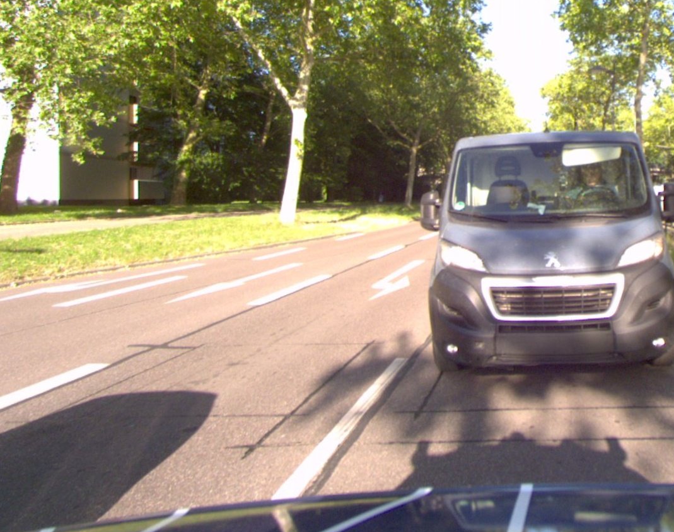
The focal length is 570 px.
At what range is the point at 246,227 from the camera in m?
22.8

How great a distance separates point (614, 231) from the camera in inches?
168

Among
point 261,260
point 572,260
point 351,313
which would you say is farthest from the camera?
point 261,260

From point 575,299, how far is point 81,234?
17.8 metres

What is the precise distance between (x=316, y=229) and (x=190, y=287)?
37.3 feet

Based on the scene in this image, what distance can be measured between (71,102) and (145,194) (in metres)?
30.1

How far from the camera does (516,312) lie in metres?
4.02

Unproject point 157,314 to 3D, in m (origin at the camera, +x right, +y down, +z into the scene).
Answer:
(-2.47, 0.67, 10.16)

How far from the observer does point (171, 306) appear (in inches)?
420

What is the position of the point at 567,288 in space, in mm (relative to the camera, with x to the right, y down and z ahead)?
(1641, 191, 3942)

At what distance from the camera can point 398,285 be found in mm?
10965

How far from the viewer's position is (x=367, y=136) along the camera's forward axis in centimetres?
5376

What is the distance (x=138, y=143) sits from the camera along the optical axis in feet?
157

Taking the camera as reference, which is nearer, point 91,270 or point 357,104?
point 91,270

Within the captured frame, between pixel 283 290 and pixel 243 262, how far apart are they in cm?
509

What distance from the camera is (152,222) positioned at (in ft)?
81.2

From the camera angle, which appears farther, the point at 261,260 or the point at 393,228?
the point at 393,228

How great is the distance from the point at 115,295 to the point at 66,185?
32.9m

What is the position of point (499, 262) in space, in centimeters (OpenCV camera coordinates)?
(119, -1, 417)

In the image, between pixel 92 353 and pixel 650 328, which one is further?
pixel 92 353

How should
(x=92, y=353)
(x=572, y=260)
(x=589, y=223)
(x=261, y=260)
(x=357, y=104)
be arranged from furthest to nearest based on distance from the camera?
(x=357, y=104)
(x=261, y=260)
(x=92, y=353)
(x=589, y=223)
(x=572, y=260)

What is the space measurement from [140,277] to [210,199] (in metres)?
26.1

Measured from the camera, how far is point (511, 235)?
4494mm
